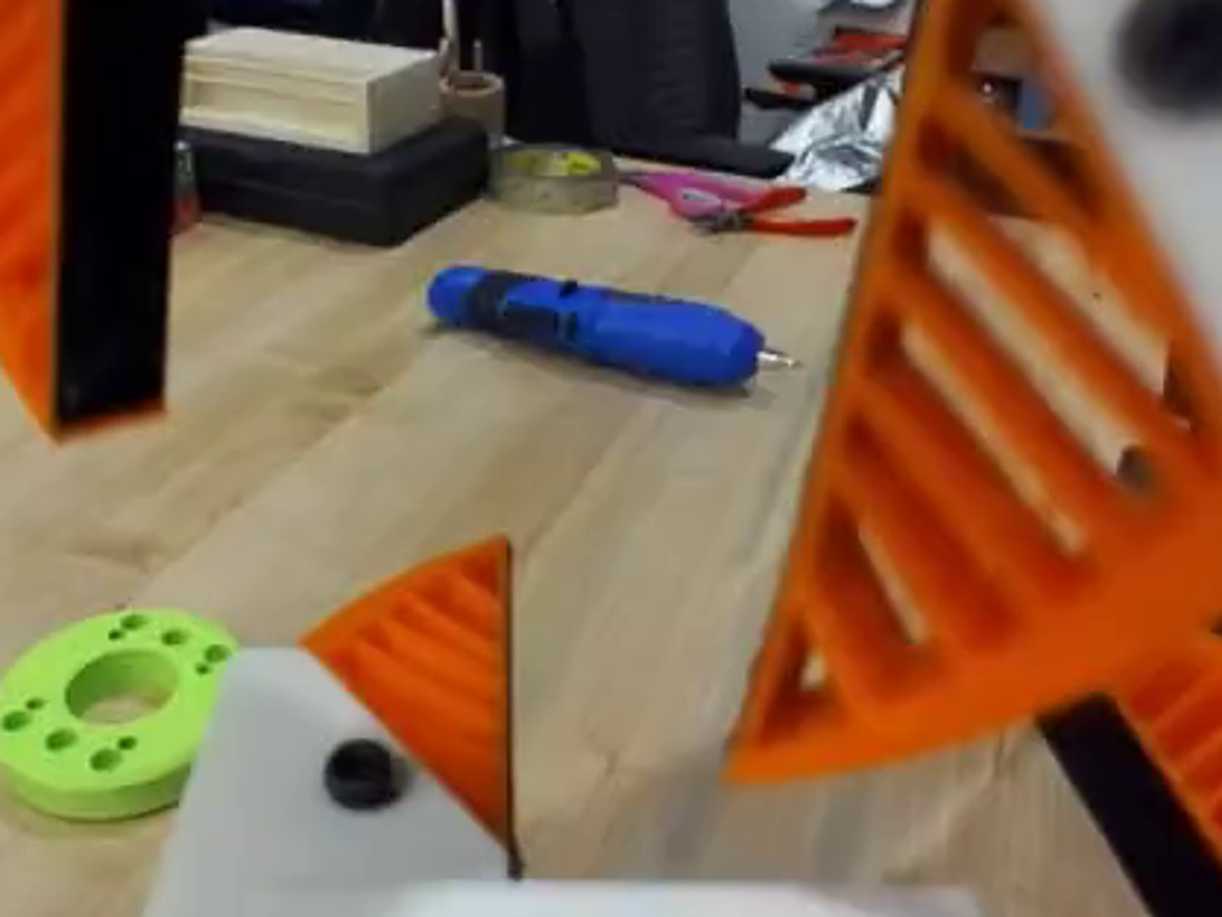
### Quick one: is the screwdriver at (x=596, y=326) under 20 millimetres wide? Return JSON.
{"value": false}

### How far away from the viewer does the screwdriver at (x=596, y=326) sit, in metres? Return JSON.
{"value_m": 0.610}

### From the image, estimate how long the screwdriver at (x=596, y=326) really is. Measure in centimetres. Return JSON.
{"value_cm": 22.5}

